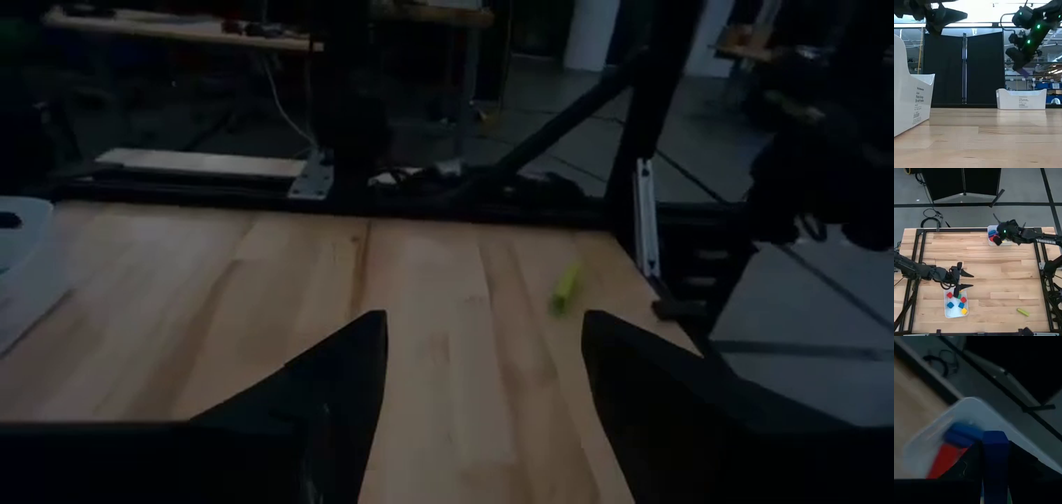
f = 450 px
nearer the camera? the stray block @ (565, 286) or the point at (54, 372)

the point at (54, 372)

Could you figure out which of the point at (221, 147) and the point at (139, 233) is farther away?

the point at (221, 147)

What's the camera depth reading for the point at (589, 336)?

approx. 4.2 inches

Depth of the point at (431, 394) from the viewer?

approx. 14.0 inches

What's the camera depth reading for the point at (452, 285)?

approx. 19.2 inches

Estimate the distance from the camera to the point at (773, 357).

approx. 70.8 inches

